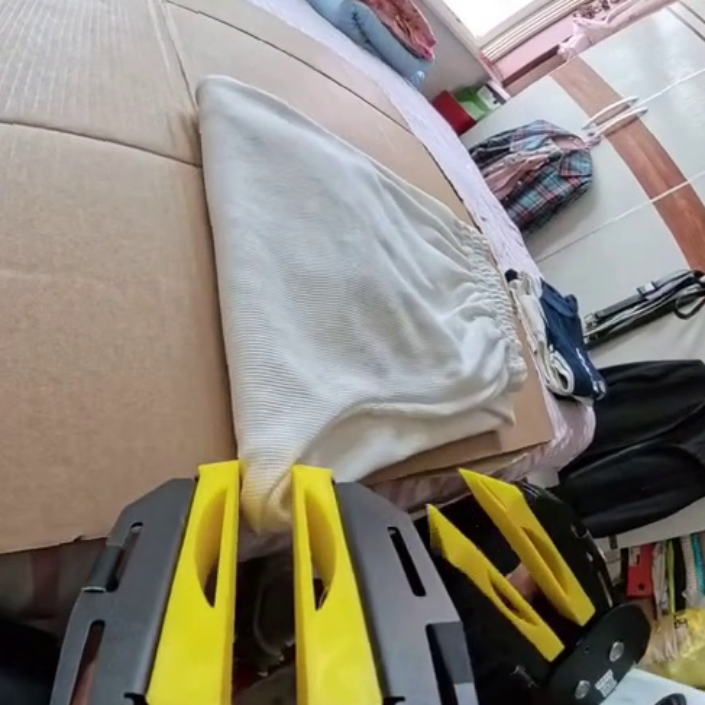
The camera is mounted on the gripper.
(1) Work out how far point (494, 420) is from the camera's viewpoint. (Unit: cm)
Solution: Around 51.3 cm.
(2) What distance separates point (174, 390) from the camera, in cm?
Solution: Around 21.5 cm.
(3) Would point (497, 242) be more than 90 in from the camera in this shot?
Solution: No.
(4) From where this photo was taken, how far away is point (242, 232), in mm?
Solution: Around 281 mm.
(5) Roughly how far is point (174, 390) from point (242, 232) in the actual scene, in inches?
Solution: Around 5.0 in.
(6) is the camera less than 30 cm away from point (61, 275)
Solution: Yes.
